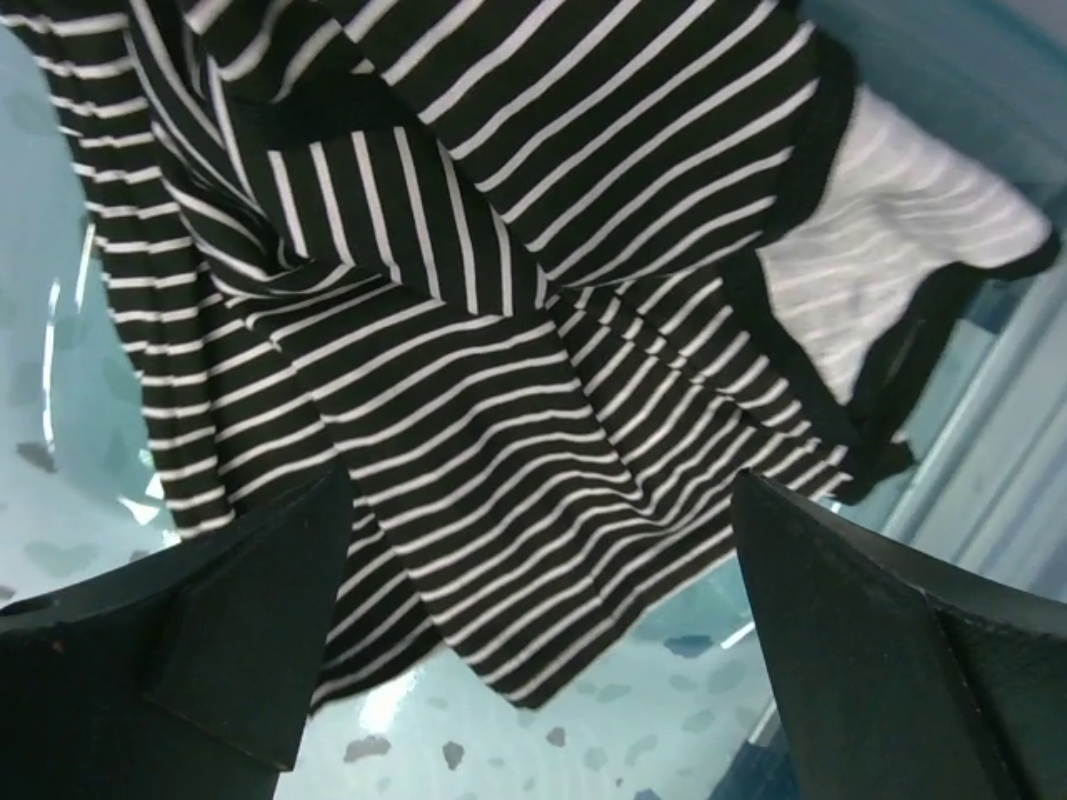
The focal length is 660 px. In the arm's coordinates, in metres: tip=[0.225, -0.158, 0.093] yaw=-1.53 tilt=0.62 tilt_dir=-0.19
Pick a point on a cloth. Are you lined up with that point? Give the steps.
Cloth: at (435, 245)
Where the gripper would land, going straight down: (513, 416)
Error right in the image ~ -0.021 m
Error up in the image ~ 0.053 m
Image right, in the arm's axes = (cos(yaw), sin(yaw)) = (cos(-1.53), sin(-1.53)) = (0.041, -0.999)
Image up, in the arm's axes = (-sin(yaw), cos(yaw)) = (0.999, 0.041)
Move = error right * image right + error up * image up = -0.021 * (0.041, -0.999) + 0.053 * (0.999, 0.041) = (0.052, 0.023) m
Target = tip + move = (0.225, -0.158) + (0.052, 0.023) = (0.277, -0.135) m
Length of the move = sqrt(0.052**2 + 0.023**2) = 0.057 m
Lined up (within 0.02 m)? 0.057 >= 0.02, so no
